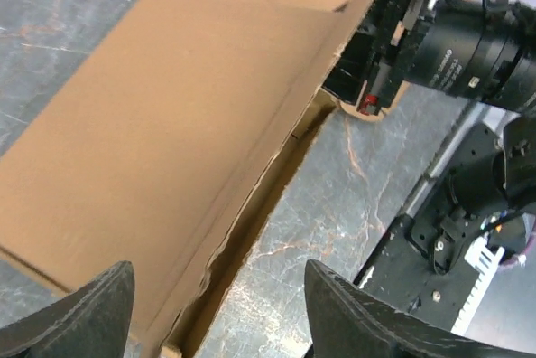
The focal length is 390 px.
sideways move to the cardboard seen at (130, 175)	left: 60mm
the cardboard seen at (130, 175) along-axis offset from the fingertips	111mm
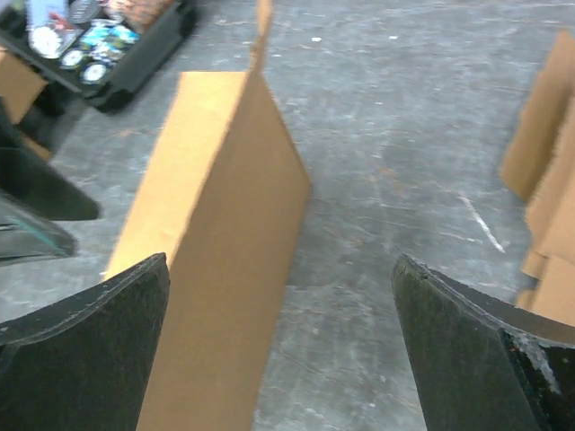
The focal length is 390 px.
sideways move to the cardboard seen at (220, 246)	left: 41mm
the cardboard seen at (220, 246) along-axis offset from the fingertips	67mm
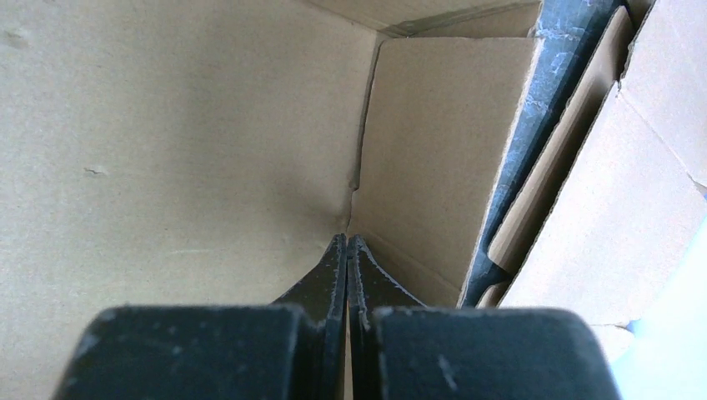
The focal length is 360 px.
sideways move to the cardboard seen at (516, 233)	right: 105mm
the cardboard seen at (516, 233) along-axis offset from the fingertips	45mm
